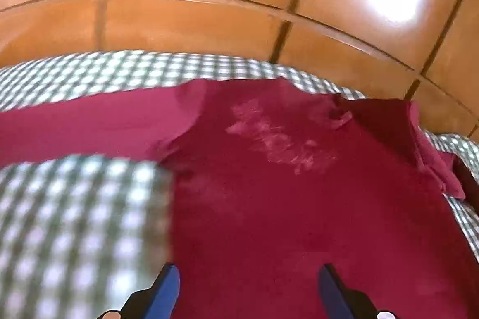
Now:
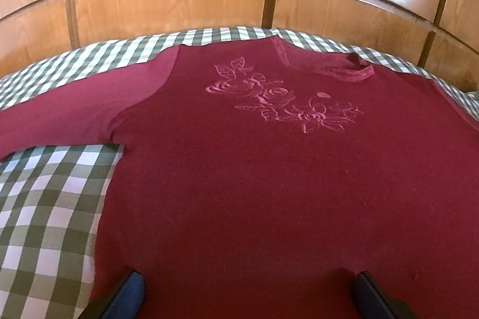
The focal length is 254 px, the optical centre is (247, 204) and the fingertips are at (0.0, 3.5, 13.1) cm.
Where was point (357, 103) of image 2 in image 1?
[336, 150]
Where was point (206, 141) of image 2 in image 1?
[228, 176]
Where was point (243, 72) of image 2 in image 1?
[254, 116]
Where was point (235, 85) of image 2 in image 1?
[248, 128]
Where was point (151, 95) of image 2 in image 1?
[184, 132]
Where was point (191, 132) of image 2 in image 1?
[218, 167]
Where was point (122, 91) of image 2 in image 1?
[159, 122]
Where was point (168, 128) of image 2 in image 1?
[202, 162]
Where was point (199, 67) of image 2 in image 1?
[221, 106]
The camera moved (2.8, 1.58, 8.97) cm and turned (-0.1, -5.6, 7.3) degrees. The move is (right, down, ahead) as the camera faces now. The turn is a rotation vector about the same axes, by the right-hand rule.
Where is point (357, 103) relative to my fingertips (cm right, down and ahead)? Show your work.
In image 1: (336, 150)
Lens distortion: too large to triangulate
Depth ≈ 20.3 cm
Right of the camera ≈ 10.0 cm
Down from the camera ≈ -9.2 cm
From the fingertips = (right, down, depth) - fingertips = (10.0, -9.2, 20.3) - (0.0, 3.5, 13.1) = (10.0, -12.7, 7.2) cm
Is that point where the fingertips would close? no
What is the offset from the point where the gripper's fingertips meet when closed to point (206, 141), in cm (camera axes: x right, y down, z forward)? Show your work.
In image 1: (228, 176)
Lens distortion: small
Without the rotation = (228, 176) rotated by (0.1, 5.6, -7.3) degrees = (249, 177)
Shift in x = 249 - 206 = 43 px
Pixels from centre = 249 - 247 = 2 px
Depth = (focal length · move right - pixels from centre · move ahead) / shift = (254 · 2.8 - 2 · 8.97) / 43 = (711.2 - 17.94) / 43 = 693.26 / 43 = 16.1 cm
Right of the camera = (x - centre x) · depth / focal length = (206 - 247) · 16.1 / 254 = -2.6 cm
Down from the camera = (y - centre y) · depth / focal length = (141 - 204) · 16.1 / 254 = -4.0 cm
From the fingertips = (right, down, depth) - fingertips = (-2.6, -4.0, 16.1) - (0.0, 3.5, 13.1) = (-2.6, -7.5, 3.0) cm
Is that point where the fingertips would close? no
